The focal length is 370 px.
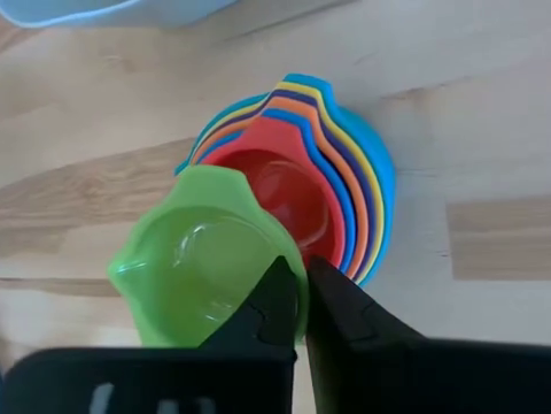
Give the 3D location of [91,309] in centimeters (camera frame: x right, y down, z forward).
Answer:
(-15.2, 8.5, 29.9)

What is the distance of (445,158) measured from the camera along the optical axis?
163mm

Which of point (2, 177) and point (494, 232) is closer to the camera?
point (494, 232)

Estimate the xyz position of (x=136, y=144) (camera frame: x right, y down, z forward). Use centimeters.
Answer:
(-8.7, -3.9, 22.7)

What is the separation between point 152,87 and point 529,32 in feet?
0.581

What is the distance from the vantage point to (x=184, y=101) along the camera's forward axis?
0.205 m

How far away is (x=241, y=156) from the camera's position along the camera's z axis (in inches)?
4.90

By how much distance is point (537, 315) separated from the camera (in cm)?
16.8

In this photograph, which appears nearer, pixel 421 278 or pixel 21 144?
pixel 421 278

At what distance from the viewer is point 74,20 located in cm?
13.9

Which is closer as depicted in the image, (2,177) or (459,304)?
(459,304)

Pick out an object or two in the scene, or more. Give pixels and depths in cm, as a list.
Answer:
- green measuring cup [195,270]: 11.8 cm

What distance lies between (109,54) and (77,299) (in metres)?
0.201

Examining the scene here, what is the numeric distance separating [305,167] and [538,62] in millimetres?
100

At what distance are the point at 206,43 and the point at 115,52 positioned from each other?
0.062 metres

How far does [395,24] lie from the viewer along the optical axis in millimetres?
155

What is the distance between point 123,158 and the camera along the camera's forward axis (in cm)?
23.5

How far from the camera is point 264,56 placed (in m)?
0.180
